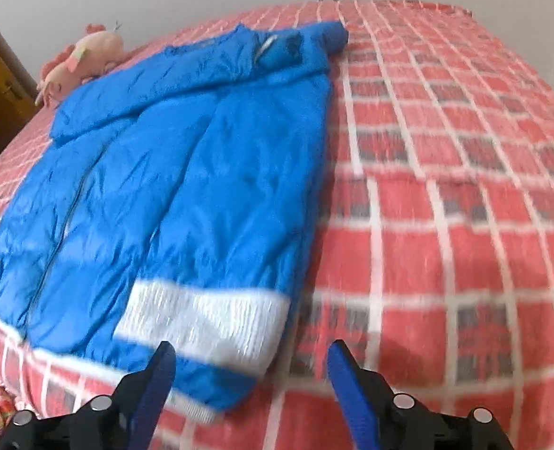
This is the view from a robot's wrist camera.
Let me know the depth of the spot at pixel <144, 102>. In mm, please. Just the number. 312
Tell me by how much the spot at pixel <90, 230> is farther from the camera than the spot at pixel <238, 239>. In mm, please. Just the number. 39
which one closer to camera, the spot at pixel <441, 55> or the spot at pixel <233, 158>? spot at pixel <233, 158>
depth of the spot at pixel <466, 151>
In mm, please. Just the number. 196
